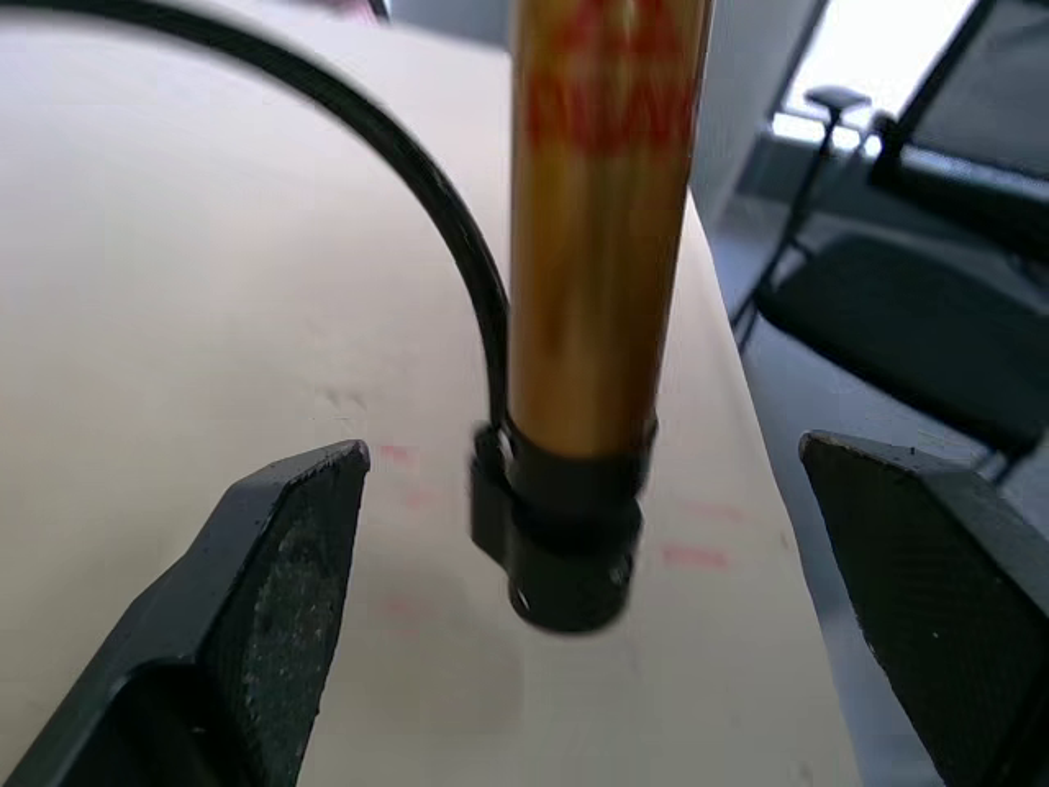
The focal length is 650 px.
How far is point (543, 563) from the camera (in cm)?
10.1
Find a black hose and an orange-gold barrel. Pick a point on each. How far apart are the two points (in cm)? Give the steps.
Black hose: at (431, 187), depth ≈ 11.1 cm
Orange-gold barrel: at (607, 69), depth ≈ 7.1 cm
Difference across the image ≈ 2.5 cm
Depth difference = 11.1 − 7.1 = 4.0 cm
Straight-line distance = √(difference across the image² + depth difference²) = √(2.5² + 4.0²) = 4.7 cm
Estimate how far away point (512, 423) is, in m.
0.09
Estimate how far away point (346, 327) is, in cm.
22.3
